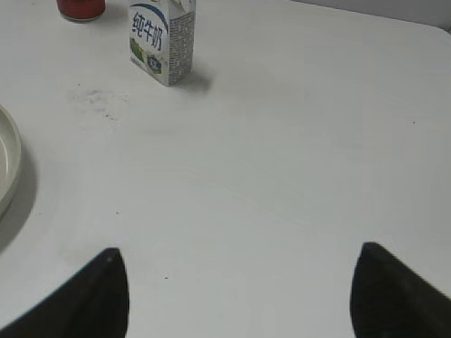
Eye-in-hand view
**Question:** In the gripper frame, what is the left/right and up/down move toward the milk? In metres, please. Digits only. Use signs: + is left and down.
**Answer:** 0.072, -0.049

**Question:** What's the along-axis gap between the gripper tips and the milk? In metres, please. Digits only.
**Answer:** 0.368

